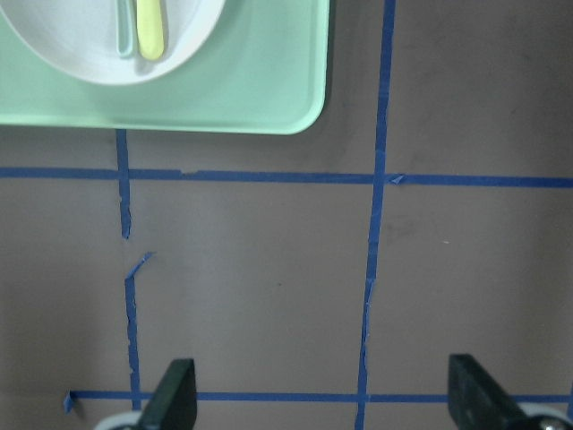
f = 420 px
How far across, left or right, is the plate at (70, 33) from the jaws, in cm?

20.6 cm left.

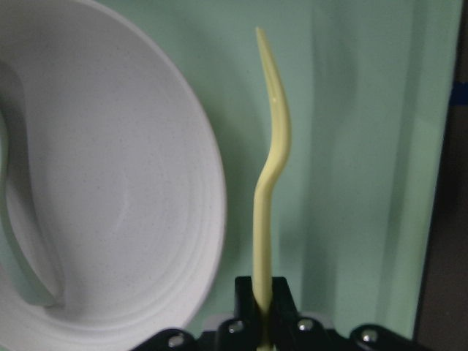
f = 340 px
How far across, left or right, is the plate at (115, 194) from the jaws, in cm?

7.7 cm left.

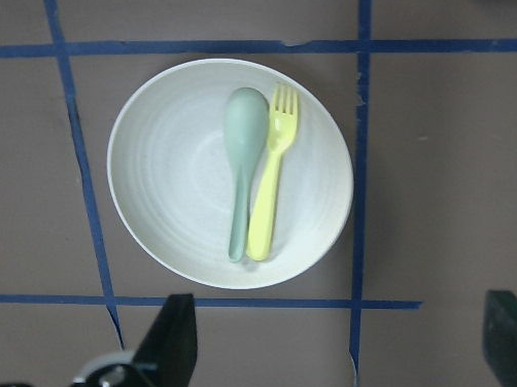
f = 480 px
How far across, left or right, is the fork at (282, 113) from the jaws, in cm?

3.4 cm left.

